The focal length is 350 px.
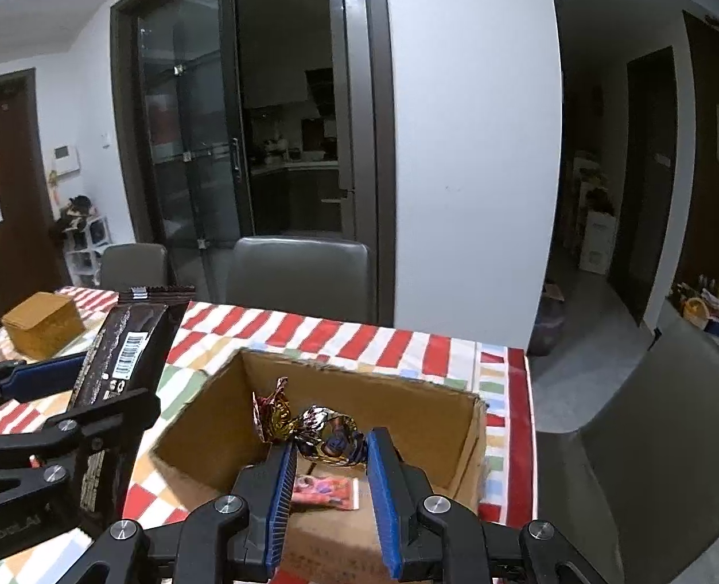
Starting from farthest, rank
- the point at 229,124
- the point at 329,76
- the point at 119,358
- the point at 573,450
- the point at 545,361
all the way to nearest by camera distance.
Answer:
the point at 329,76
the point at 545,361
the point at 229,124
the point at 573,450
the point at 119,358

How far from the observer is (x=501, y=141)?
1080mm

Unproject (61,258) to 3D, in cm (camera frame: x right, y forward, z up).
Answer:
(-197.5, 175.7, 31.5)

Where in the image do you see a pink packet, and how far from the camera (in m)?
(326, 493), 0.313 m

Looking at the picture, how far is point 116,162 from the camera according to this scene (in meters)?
1.634

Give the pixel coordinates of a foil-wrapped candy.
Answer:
[321,429]

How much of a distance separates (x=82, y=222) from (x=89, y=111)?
2.424ft

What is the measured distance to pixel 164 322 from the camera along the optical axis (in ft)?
0.467

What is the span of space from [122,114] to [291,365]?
2055 mm

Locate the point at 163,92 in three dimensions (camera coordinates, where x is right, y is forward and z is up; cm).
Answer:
(-101.0, 148.1, 112.9)

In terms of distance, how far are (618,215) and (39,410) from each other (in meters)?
3.769

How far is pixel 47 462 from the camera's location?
67 mm

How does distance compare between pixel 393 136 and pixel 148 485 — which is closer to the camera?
pixel 148 485

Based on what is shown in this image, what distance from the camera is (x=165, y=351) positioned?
0.462 feet

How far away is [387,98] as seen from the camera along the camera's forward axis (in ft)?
3.726

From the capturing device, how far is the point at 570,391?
1.489 metres

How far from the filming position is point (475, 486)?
19.1 cm

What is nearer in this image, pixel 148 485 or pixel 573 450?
pixel 148 485

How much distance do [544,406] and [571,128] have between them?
3.316 m
